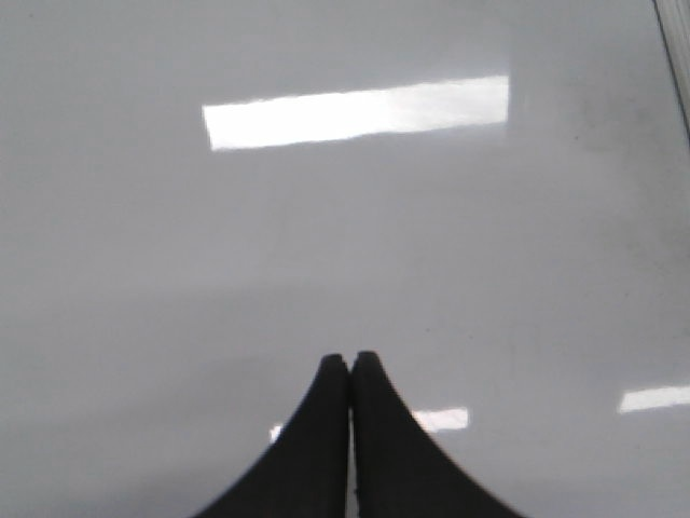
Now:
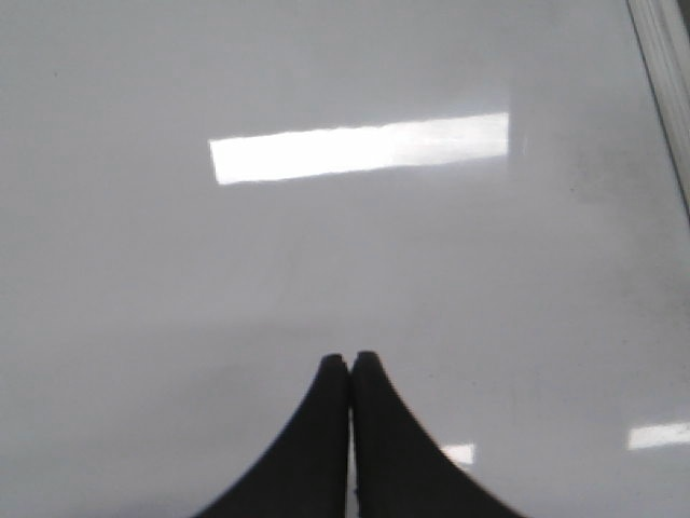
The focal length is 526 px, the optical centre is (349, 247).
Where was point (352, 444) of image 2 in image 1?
on the gripper
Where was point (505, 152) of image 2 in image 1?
[504, 109]
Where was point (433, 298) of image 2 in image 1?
[434, 260]
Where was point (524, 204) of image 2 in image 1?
[526, 160]
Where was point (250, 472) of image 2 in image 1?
on the gripper
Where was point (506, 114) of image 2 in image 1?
[505, 72]
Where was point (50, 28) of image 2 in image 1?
out of view
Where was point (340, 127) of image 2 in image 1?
[334, 90]
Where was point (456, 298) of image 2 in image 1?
[457, 259]
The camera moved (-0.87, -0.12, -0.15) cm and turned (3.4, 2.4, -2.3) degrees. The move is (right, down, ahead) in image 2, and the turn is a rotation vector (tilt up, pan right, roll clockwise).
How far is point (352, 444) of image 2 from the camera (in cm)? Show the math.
Same point in image 1: it moves with the camera, so can't triangulate
Estimated depth ≈ 9.2 cm
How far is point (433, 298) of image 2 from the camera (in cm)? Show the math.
Same point in image 1: (434, 260)
Lens distortion: small
Without the rotation = (434, 260) rotated by (-3.4, -2.4, 2.3) degrees = (411, 294)
Parallax in x = 411 - 433 = -22 px
Pixels from centre = 411 - 349 = 62 px
Depth = (focal length * move right - pixels from centre * move ahead) / parallax = (526 * (-0.87) - 62 * (-0.15)) / (-22) = (-457.62 - (-9.3)) / (-22) = -448.32 / (-22) = 20.4 cm
